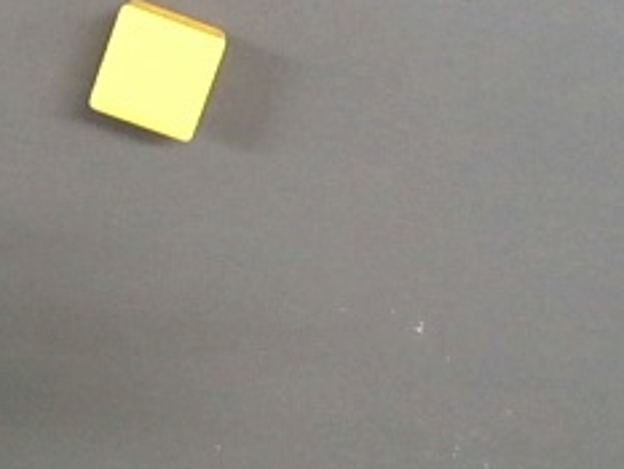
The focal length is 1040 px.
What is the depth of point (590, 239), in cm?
53.5
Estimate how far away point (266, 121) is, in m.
0.526
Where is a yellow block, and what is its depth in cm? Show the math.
Pixel: (162, 57)
Edge pixels: (139, 123), (177, 15)
Span in pixels = sqrt((177 - 139)**2 + (123 - 15)**2) = 114 px
True span ~ 5.2 cm
Depth = focal length * true span / span in pixels = 1040 * 5.2 / 114 = 47.4 cm
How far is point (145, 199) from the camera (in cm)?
53.6
